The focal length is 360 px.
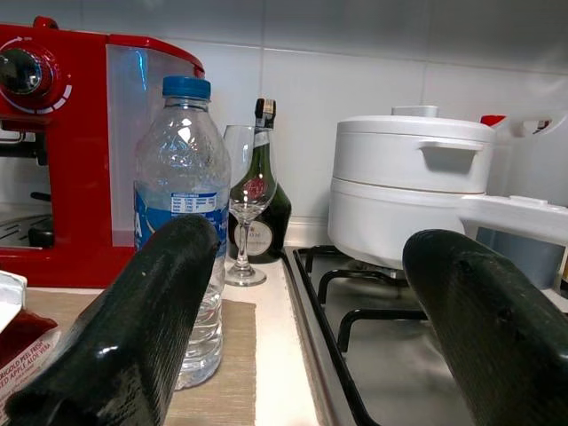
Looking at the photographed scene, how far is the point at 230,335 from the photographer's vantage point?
1.048ft

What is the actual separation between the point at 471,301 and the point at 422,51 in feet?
2.055

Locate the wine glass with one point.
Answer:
[241, 204]

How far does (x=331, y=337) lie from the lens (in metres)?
0.306

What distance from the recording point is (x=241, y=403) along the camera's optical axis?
23.6cm

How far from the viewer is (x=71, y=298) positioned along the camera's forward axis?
0.362 metres

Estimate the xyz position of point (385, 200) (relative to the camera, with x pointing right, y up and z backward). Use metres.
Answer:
(0.110, 0.009, -0.384)

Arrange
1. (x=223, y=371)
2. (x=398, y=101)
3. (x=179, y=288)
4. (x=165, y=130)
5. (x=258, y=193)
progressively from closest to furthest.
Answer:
1. (x=179, y=288)
2. (x=165, y=130)
3. (x=223, y=371)
4. (x=258, y=193)
5. (x=398, y=101)

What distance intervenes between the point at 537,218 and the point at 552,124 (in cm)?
21.3

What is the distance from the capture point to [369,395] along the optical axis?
0.775 ft

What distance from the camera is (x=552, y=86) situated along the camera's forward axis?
0.631 meters

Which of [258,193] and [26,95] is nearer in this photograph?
[26,95]

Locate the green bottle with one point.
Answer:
(280, 213)

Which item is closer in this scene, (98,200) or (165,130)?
(165,130)

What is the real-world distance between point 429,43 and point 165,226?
64.2 cm

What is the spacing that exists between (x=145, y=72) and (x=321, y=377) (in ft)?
1.070

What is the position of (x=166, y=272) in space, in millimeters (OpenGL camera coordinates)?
(-22, -12, -68)

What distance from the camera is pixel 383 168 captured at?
1.255 ft

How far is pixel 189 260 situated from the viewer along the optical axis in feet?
0.255
